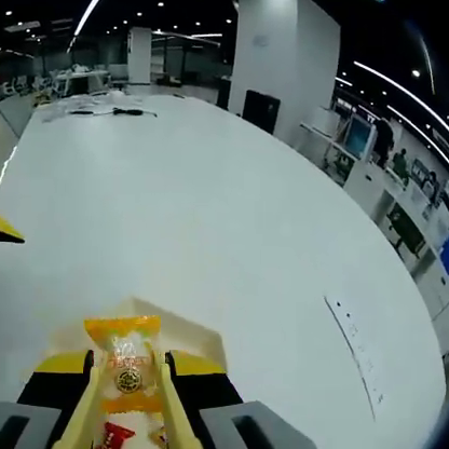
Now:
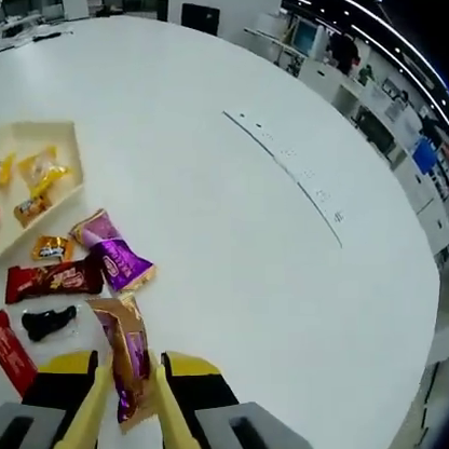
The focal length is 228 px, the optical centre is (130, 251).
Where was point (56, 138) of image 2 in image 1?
[191, 340]
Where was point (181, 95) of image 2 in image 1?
[294, 271]
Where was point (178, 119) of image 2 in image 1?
[295, 315]
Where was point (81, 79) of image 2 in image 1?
[193, 216]
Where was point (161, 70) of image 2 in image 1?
[269, 220]
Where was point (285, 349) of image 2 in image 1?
out of view
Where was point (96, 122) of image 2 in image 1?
[225, 312]
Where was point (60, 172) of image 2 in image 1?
hidden
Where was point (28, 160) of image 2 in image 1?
hidden
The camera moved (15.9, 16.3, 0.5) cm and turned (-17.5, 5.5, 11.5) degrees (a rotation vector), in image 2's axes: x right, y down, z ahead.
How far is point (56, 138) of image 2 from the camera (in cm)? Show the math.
Match in image 1: (191, 340)
Lens distortion: too large to triangulate
Estimated depth ≈ 27.0 cm
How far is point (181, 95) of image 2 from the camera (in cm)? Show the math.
Match in image 1: (294, 271)
Lens distortion: too large to triangulate
Estimated depth ≈ 34.2 cm
